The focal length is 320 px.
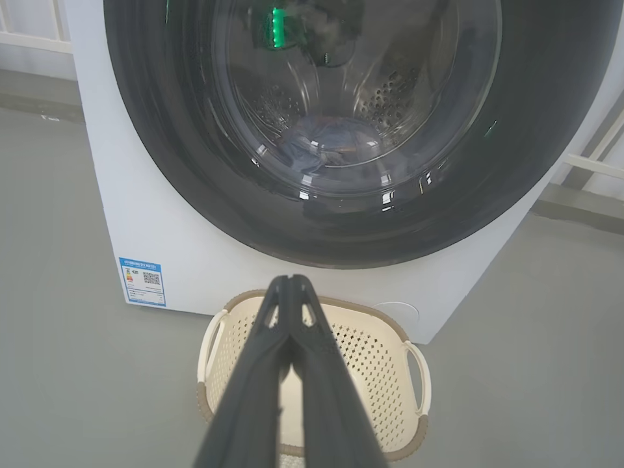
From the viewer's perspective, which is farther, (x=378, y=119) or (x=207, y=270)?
(x=207, y=270)

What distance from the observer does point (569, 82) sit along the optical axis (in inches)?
12.30

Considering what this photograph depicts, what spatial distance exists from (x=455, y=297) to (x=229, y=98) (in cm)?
48.2

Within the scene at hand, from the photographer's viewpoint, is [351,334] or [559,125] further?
[351,334]

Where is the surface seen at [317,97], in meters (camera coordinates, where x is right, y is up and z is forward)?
(0.008, 0.161, 0.378)

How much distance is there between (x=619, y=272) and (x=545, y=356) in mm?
731

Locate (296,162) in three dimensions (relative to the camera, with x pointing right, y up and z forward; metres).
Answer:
(-0.019, 0.099, 0.443)

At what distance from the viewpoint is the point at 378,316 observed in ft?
1.708

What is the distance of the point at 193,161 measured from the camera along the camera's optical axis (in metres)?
0.377

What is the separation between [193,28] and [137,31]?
0.178 feet

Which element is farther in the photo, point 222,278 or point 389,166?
point 222,278

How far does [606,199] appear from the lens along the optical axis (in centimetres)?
157.9

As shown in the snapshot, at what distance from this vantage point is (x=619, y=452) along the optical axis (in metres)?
0.550

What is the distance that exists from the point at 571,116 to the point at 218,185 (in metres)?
0.395

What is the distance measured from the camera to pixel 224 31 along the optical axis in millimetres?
343

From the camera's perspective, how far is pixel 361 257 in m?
0.438

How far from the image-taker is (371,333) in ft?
1.758

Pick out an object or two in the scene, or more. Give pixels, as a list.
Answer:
- clothes [325, 147]
